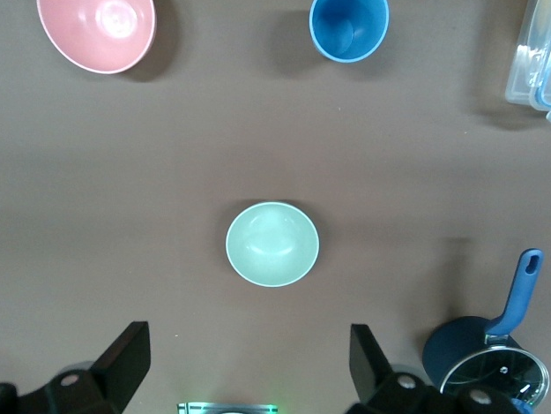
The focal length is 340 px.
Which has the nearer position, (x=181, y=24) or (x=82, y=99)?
(x=181, y=24)

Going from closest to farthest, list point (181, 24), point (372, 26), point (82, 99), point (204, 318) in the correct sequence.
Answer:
1. point (372, 26)
2. point (181, 24)
3. point (82, 99)
4. point (204, 318)

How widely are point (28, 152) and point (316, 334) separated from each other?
55.6cm

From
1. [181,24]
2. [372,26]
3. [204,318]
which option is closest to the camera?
[372,26]

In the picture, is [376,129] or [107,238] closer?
[376,129]

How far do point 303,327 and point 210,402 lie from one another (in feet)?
0.824

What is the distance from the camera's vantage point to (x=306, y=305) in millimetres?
598

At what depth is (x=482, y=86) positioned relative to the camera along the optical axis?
0.481 m

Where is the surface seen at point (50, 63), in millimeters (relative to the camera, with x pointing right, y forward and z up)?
(-313, 470, 199)

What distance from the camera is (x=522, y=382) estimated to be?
55.5 centimetres

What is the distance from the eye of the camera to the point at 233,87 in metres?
0.481

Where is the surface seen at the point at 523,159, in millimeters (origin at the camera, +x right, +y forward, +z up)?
(377, 515, 72)

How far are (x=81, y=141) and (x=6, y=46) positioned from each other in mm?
151

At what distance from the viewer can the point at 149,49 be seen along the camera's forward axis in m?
0.465

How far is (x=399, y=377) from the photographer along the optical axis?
10.6 cm

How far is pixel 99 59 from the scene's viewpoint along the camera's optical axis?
0.442m

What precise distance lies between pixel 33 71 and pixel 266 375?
628 millimetres

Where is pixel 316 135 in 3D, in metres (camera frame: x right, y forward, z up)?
(0.060, 0.503, 0.105)

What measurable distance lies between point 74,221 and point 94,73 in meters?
0.231

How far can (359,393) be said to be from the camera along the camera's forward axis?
0.430 ft

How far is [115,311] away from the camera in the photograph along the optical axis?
598 millimetres

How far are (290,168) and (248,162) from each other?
6.4 cm

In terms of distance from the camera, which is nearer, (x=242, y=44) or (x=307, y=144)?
(x=242, y=44)
